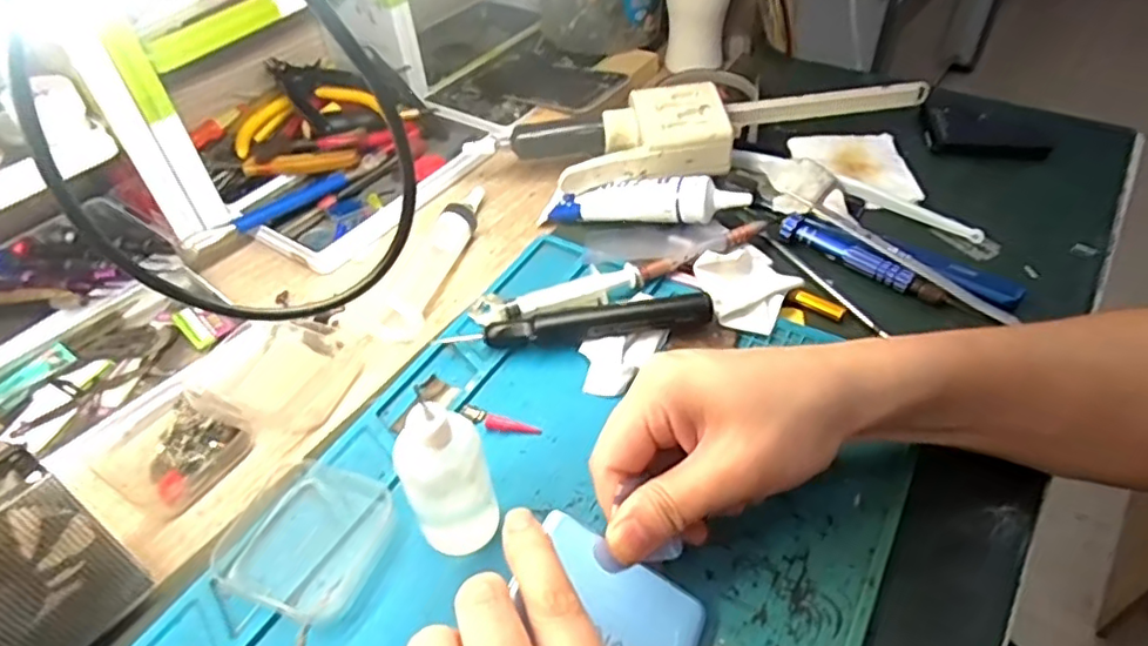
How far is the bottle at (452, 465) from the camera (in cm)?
28.2
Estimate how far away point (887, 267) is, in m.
0.404
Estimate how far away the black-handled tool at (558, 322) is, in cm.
38.1
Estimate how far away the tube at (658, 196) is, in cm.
45.1
